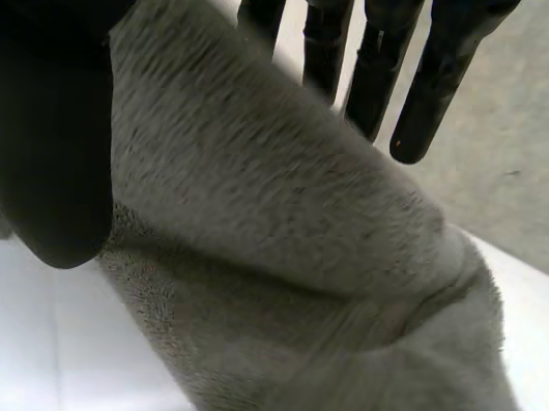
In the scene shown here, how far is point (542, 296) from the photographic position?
1.453 feet

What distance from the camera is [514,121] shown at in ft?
1.820

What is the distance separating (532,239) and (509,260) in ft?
0.130

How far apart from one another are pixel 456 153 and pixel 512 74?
0.125m

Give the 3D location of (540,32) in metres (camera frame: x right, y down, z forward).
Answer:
(0.336, -0.219, 0.537)

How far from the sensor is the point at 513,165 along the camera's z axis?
552 millimetres

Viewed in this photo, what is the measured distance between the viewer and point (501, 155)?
0.566 m

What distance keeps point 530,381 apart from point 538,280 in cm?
23.8

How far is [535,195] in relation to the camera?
0.529 metres

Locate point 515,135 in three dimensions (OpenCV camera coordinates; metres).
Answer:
(0.317, -0.093, 0.554)

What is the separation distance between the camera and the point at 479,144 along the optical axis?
593 millimetres

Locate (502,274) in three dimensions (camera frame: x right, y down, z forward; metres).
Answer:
(0.260, 0.079, 0.474)

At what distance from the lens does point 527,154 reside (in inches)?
21.21

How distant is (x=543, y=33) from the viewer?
1.749 feet

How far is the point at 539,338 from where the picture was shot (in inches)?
13.92
